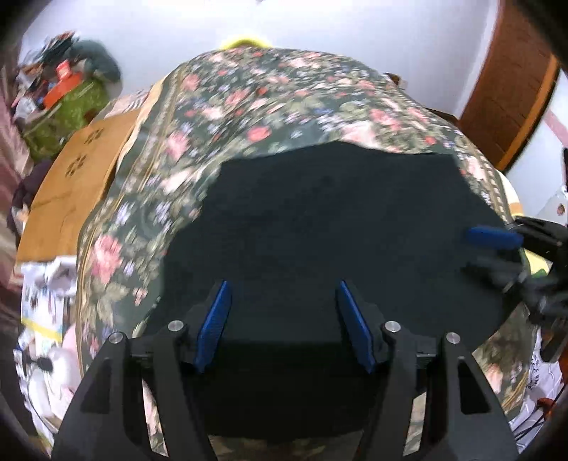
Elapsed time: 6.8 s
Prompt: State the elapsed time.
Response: 6.8 s

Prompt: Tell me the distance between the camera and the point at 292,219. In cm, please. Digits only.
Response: 16.1

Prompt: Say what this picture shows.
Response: Black robotic grippers with blue parts are near a black piece of fabric spread on a bed, with assorted items cluttered around it.

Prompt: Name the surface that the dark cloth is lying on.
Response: The dark cloth is lying on a bed covered with a floral spread.

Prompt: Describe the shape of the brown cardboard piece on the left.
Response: The cardboard piece is flat and roughly rectangular.

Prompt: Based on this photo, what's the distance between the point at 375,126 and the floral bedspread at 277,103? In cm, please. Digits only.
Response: 14.9

